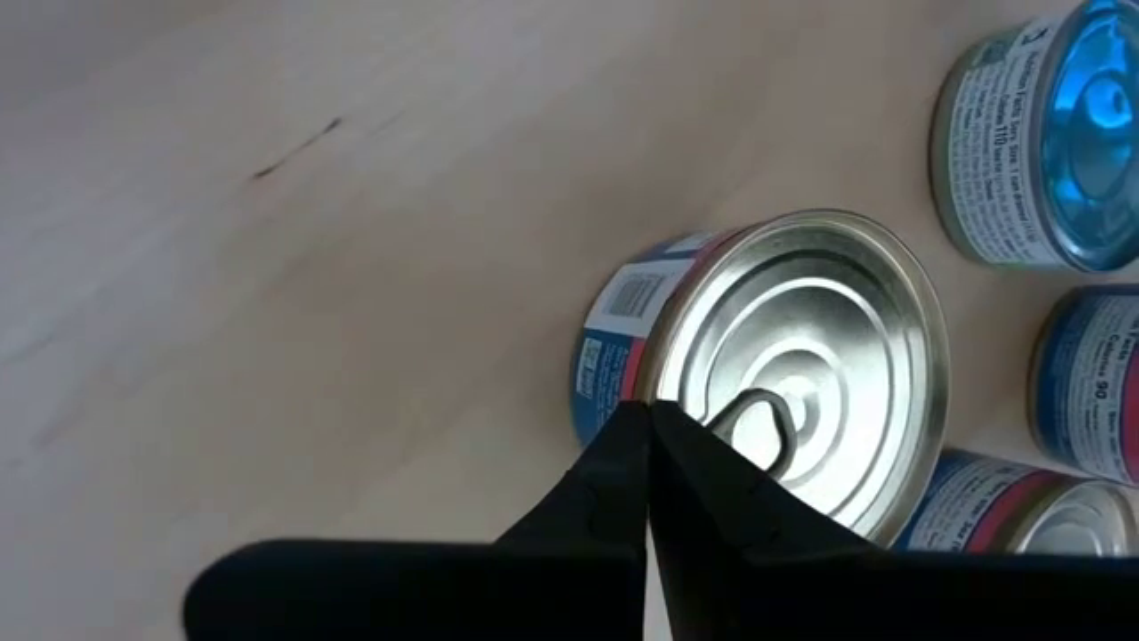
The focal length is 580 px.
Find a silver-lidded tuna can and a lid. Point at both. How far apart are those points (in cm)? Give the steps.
Silver-lidded tuna can: at (785, 305), depth ≈ 11.3 cm
Lid: at (1090, 127), depth ≈ 17.2 cm
Difference across the image ≈ 12.7 cm
Depth difference = 17.2 - 11.3 = 5.9 cm
Straight-line distance = sqrt(difference across the image^2 + depth difference^2) = sqrt(12.7^2 + 5.9^2) = 14.0 cm
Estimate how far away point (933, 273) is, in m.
0.194
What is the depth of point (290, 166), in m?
0.109
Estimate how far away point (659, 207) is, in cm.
14.5
